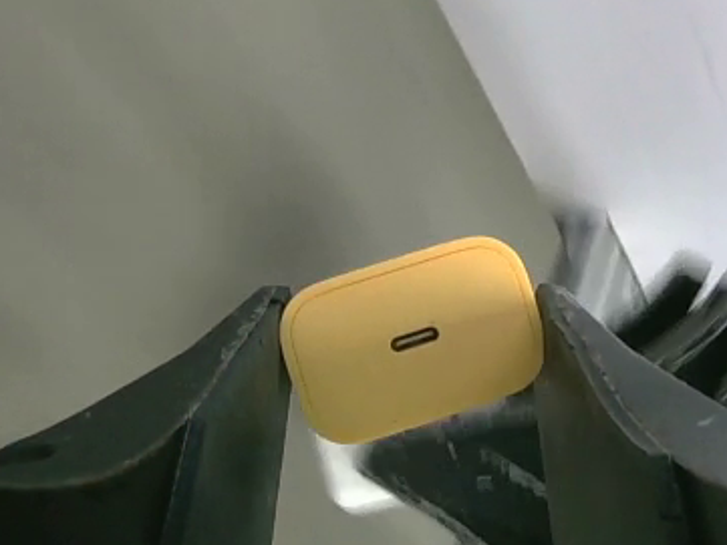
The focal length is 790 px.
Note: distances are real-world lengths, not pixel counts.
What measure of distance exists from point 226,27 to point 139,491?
255mm

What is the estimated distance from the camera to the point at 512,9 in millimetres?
451

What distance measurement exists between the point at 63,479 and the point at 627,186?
20.25 inches

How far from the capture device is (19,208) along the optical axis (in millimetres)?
235

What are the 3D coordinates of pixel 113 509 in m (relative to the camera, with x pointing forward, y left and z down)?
(0.066, 0.020, 0.019)

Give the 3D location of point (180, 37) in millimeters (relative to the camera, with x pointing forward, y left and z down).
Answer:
(281, 66, -85)

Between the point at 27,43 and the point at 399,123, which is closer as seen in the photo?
the point at 27,43

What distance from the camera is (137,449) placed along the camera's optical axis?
0.259 feet

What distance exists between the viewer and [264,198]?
0.311m

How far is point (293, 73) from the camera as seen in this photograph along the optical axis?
12.81 inches

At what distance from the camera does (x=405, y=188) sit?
385mm

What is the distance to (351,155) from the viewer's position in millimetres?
354

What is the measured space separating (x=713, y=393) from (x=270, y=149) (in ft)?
0.619

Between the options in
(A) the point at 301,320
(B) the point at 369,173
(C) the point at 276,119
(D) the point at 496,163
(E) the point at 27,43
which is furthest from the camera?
(D) the point at 496,163

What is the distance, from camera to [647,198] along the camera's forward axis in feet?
1.747

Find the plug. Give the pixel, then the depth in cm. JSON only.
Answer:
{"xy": [413, 336], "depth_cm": 12.9}

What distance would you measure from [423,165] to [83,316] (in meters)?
0.201

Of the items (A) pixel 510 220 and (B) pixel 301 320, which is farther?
(A) pixel 510 220
